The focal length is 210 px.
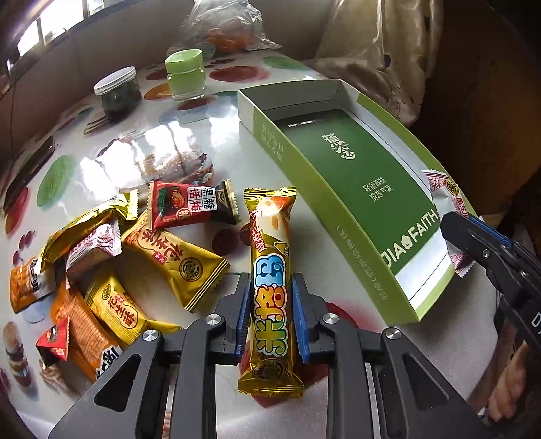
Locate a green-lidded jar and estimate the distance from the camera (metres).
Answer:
[184,75], 0.200 metres

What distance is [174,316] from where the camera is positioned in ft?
0.378

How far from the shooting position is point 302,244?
0.145 meters

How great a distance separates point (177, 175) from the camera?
0.166 meters

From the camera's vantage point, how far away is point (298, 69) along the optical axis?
0.297 metres

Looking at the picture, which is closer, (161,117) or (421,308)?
(421,308)

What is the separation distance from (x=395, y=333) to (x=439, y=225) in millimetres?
163

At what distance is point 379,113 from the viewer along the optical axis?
0.193 metres

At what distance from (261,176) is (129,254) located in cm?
12.3

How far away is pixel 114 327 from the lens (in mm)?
89

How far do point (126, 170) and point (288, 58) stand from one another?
1.264 feet

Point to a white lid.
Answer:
(115,79)

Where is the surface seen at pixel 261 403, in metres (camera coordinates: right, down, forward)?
(-0.004, 0.110, 0.094)

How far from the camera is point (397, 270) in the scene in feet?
0.453

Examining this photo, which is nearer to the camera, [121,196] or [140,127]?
[121,196]

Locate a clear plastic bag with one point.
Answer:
(223,30)

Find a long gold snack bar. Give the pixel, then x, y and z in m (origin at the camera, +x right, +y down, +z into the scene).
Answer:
[270,236], at (0.001, 0.006, 0.118)

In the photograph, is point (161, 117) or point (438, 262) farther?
point (161, 117)

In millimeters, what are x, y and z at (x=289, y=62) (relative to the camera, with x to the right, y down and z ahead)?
(41, -326, 316)

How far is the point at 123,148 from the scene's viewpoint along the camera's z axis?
0.594 feet

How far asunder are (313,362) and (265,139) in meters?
0.169
